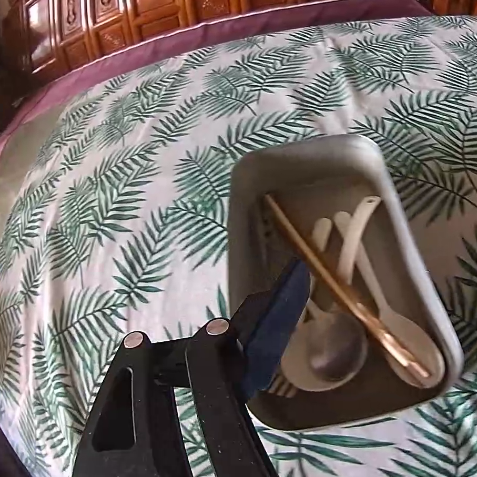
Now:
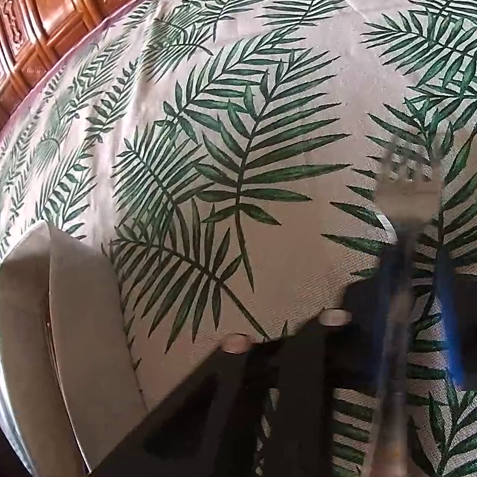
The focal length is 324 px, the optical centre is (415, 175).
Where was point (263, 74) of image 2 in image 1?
[457, 114]
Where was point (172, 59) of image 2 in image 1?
[376, 84]
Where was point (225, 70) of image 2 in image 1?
[429, 105]
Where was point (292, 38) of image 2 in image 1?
[466, 99]
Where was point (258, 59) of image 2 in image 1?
[449, 105]
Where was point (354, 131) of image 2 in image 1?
out of view
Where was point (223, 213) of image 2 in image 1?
[457, 170]
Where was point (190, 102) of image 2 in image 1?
[409, 114]
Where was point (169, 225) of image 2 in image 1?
[420, 170]
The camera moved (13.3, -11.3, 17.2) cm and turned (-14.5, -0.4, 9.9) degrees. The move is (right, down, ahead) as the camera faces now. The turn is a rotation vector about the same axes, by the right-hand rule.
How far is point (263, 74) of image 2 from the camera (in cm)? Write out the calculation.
In image 1: (457, 114)
Lens distortion: too large to triangulate
Depth ≈ 19.0 cm
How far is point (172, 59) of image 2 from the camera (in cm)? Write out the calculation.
In image 1: (376, 84)
Lens distortion: too large to triangulate
Depth ≈ 21.0 cm
